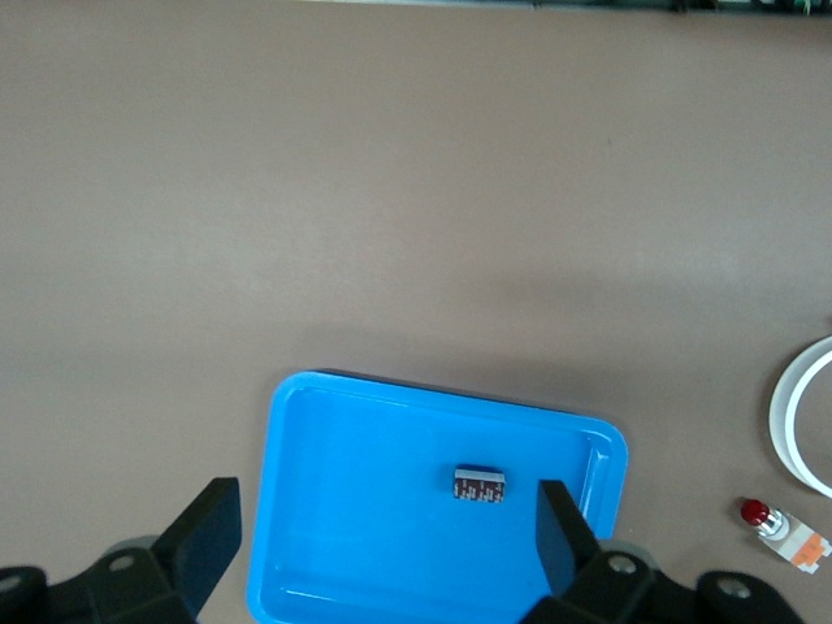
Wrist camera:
Query: The gripper should point straight at the blue tray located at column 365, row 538. How far must it move in each in-plane direction? Use millimetres.
Result: left: 45 mm and down: 188 mm
